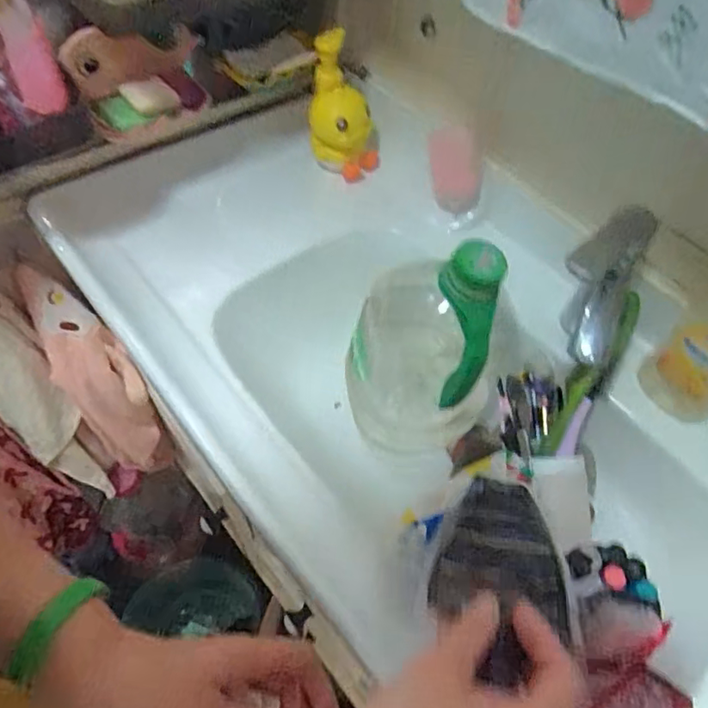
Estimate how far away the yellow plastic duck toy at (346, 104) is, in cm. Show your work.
Endpoints: (320, 33), (353, 182)
Real size ≈ 19.3 cm
Size in the image = sqrt((353 - 320)^2 + (182 - 33)^2) = 153 px
Focal length ≈ 540 px
Distance = focal length * real size / size in the image = 540 * 19.3 / 153 = 68.1 cm
